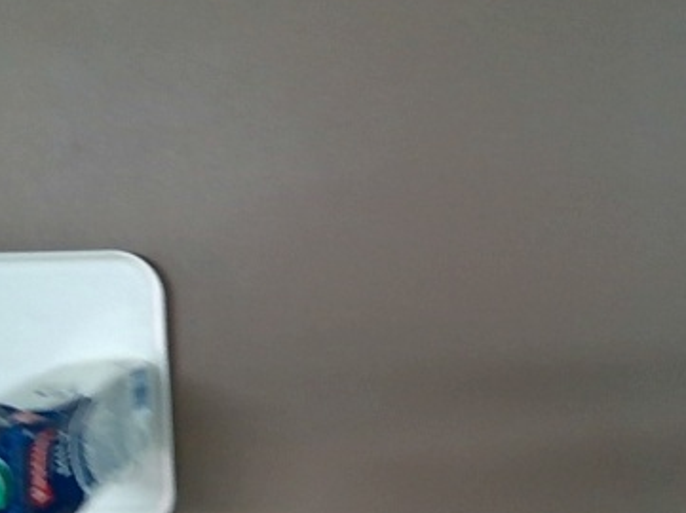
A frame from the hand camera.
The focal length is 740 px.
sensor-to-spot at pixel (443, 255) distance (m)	0.543
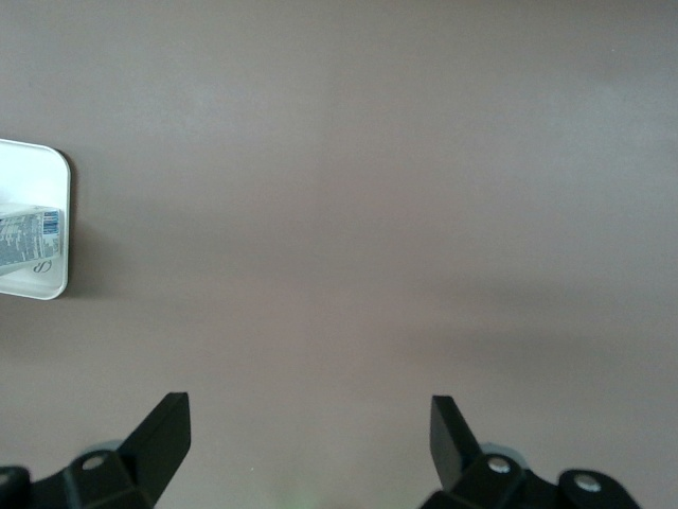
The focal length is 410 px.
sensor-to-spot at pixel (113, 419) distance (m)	0.641
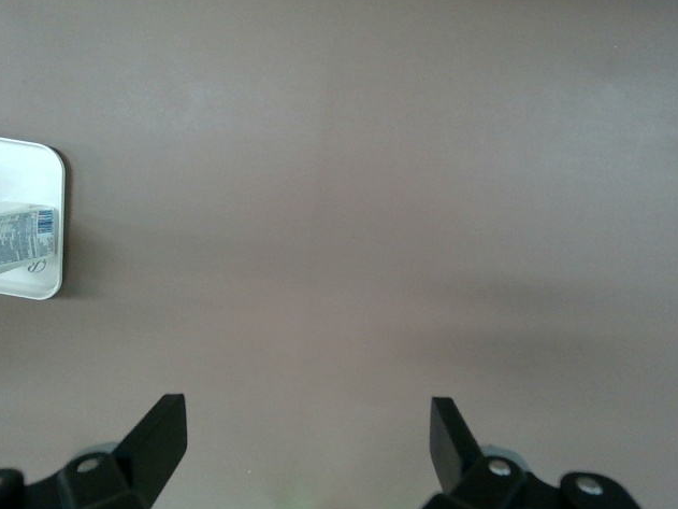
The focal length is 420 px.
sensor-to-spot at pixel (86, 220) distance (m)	0.582
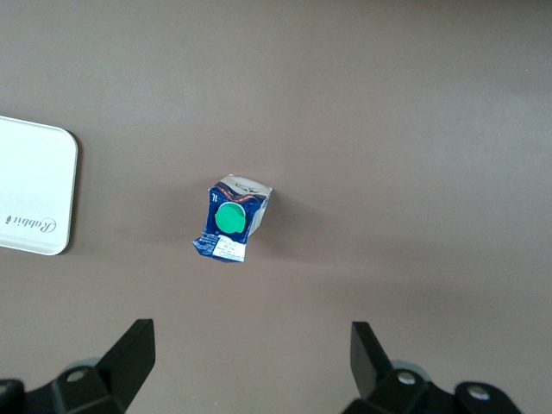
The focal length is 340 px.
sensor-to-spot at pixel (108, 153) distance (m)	0.555
